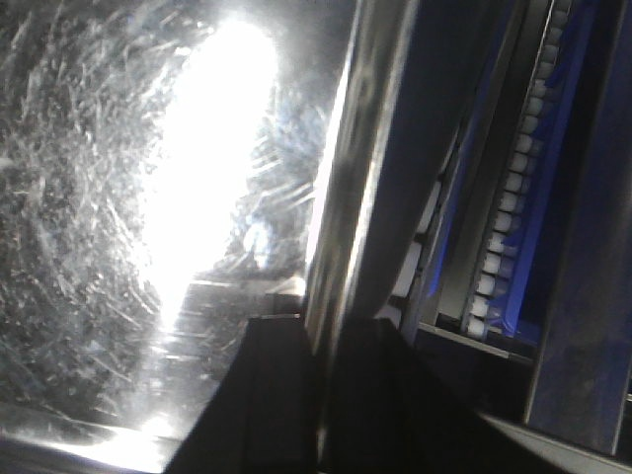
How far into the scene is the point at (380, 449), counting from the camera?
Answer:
0.075 m
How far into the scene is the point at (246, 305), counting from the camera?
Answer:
0.160 m
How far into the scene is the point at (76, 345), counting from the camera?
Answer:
0.161 m
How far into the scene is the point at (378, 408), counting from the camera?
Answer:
0.083 m
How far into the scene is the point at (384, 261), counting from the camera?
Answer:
0.161 m
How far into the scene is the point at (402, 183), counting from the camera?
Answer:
0.162 m
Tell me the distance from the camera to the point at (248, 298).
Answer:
0.160 m
